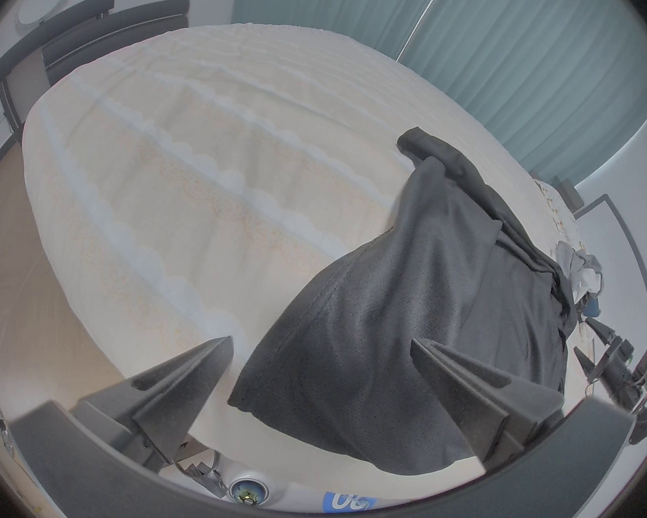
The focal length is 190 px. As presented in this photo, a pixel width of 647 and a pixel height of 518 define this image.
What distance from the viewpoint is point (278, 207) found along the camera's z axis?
12.6 centimetres

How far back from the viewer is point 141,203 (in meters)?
0.09

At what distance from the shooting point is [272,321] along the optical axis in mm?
99

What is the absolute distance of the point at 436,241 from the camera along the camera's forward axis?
156mm

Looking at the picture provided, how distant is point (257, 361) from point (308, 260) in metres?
0.06

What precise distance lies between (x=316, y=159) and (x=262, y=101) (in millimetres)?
104

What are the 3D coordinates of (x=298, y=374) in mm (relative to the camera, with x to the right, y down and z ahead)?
(-12, 55, 85)

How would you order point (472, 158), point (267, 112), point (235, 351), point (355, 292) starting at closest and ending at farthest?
point (235, 351)
point (355, 292)
point (267, 112)
point (472, 158)

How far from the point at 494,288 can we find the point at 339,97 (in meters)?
0.31

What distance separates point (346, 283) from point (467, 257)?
0.13m

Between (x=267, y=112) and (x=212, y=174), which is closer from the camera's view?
(x=212, y=174)

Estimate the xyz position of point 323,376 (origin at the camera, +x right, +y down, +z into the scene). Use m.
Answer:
(0.000, 0.057, 0.087)

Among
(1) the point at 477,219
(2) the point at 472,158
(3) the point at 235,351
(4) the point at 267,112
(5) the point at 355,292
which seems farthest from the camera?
(2) the point at 472,158

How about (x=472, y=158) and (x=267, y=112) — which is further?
(x=472, y=158)

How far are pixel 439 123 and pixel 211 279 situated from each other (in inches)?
20.28

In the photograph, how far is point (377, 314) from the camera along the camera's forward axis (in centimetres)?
11.0

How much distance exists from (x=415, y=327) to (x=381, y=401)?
0.05 meters

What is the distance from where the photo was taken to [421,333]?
115 mm

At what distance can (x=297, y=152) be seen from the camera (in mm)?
151

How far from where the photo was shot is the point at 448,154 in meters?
0.20

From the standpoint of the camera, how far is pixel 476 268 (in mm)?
150

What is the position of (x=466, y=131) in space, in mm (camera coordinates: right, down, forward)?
(435, -376, 435)

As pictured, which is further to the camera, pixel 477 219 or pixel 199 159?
pixel 477 219
